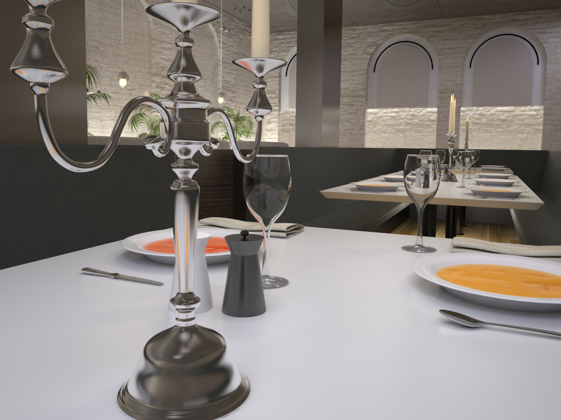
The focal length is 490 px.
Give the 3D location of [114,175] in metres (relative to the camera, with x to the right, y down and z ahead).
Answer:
(-0.62, -0.05, 1.82)

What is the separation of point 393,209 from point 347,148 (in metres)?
0.76

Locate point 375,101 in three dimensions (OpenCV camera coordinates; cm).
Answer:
(225, -211, 1157)

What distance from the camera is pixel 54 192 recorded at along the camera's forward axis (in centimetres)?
157

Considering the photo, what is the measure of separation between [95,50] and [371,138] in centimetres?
793

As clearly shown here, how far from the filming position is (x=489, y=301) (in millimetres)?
746

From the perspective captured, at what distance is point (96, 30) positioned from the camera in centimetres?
701

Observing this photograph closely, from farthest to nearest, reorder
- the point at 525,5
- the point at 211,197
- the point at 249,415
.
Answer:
the point at 525,5
the point at 211,197
the point at 249,415

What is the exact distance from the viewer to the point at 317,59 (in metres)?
5.39

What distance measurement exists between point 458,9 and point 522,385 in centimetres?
1075

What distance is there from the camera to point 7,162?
142cm

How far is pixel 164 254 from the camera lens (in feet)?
3.10

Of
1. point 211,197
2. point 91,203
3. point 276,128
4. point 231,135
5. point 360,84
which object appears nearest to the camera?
point 231,135

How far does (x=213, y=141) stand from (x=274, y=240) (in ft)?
2.56

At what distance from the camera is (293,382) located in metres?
0.51

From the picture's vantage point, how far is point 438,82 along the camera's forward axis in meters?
10.8

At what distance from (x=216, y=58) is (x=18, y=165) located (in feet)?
29.6

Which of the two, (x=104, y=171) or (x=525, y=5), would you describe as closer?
(x=104, y=171)

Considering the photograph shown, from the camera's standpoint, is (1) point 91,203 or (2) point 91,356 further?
(1) point 91,203

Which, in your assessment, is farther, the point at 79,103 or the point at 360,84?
the point at 360,84

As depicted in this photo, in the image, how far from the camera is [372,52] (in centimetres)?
1138

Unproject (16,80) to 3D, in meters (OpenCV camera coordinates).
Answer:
(-1.05, -0.43, 1.93)

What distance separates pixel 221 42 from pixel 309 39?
453 centimetres
